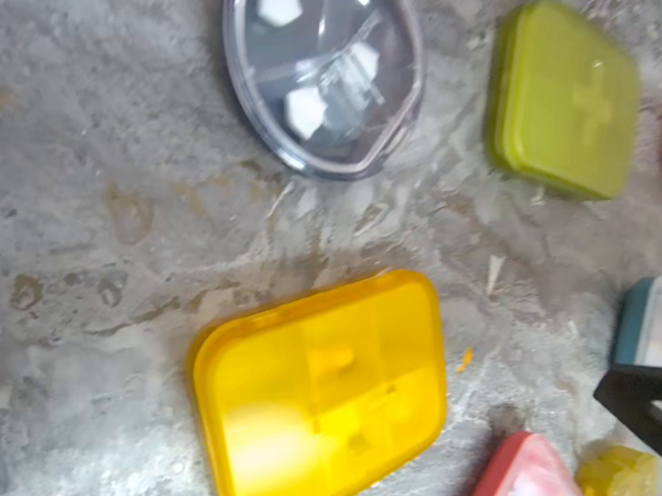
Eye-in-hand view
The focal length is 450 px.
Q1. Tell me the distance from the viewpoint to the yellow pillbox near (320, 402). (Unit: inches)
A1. Around 5.7 in.

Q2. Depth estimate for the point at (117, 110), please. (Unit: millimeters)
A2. 131 mm.

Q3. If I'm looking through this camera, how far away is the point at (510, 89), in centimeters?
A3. Close to 20.3 cm.

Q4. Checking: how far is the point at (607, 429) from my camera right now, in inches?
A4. Estimated at 11.6 in.

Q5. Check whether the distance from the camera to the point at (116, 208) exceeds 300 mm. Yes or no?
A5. no

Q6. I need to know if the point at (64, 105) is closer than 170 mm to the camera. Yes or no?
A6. yes

